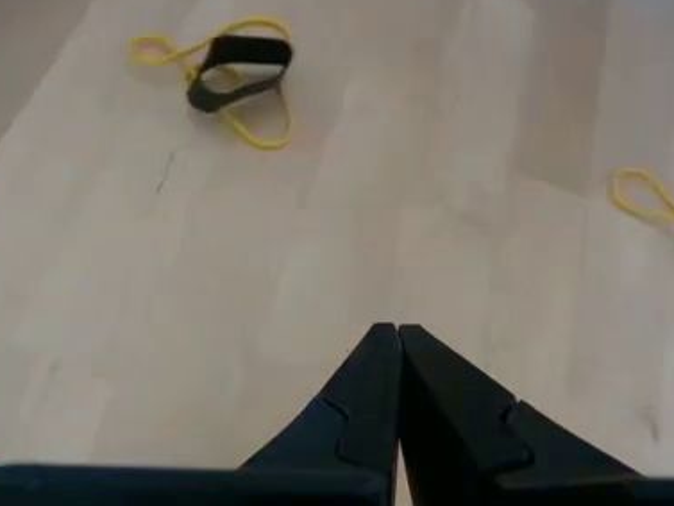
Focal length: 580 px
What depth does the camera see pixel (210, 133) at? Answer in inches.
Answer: about 11.1 in
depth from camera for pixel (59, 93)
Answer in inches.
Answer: about 10.7 in
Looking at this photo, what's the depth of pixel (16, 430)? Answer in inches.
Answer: about 8.4 in
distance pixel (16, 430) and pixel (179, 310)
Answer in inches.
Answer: about 2.9 in
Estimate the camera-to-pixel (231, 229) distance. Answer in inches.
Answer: about 10.4 in
